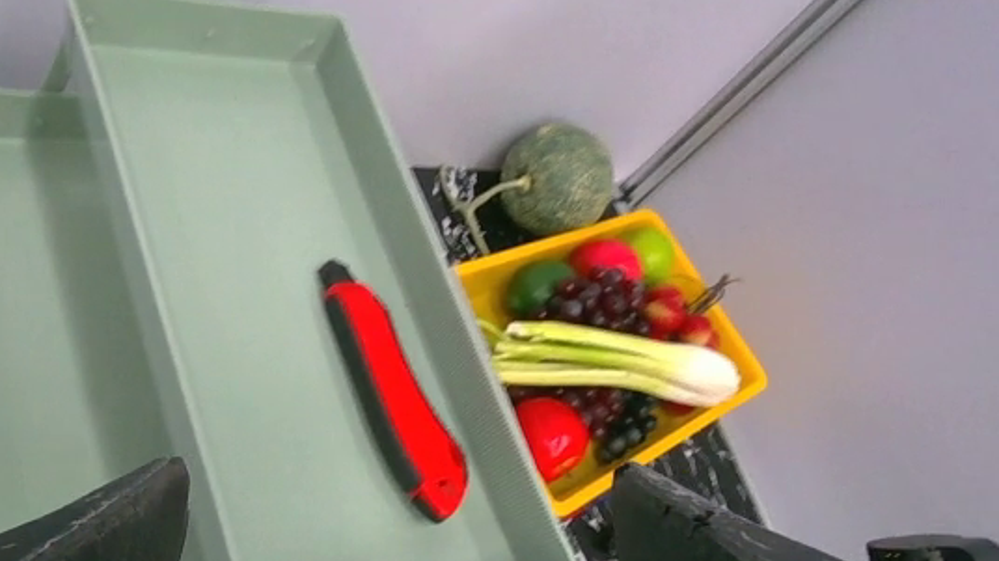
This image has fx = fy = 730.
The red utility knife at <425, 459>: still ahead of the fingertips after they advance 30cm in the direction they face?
No.
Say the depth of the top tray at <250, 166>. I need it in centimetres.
43.0cm.
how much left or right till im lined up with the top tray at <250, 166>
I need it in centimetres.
Left 9.2cm.
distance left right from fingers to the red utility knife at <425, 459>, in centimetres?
Right 1.2cm.
